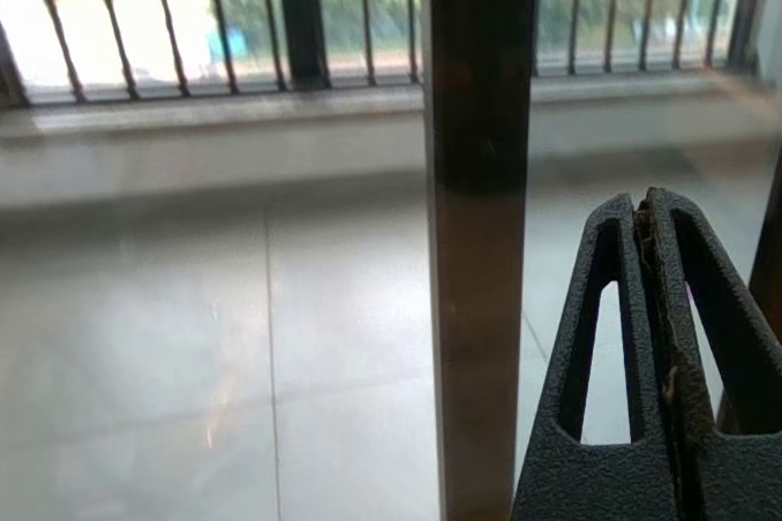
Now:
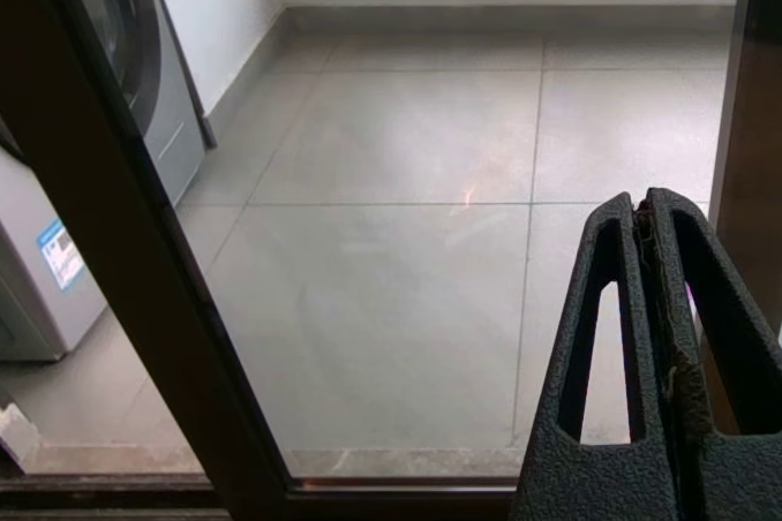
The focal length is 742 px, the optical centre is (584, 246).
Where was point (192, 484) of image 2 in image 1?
out of view
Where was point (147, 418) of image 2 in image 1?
out of view
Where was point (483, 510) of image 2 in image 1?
out of view
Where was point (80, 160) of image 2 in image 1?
out of view
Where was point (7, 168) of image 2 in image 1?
out of view
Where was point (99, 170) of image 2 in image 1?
out of view
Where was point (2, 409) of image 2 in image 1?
out of view
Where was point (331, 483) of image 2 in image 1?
out of view
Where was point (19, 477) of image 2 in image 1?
out of view
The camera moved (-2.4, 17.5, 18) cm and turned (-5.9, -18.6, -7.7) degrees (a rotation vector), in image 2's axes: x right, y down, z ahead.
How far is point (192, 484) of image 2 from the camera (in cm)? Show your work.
In image 1: out of view, so can't triangulate
Estimated depth ≈ 98.8 cm
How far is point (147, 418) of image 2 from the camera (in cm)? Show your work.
In image 1: out of view, so can't triangulate
Estimated depth ≈ 110.6 cm
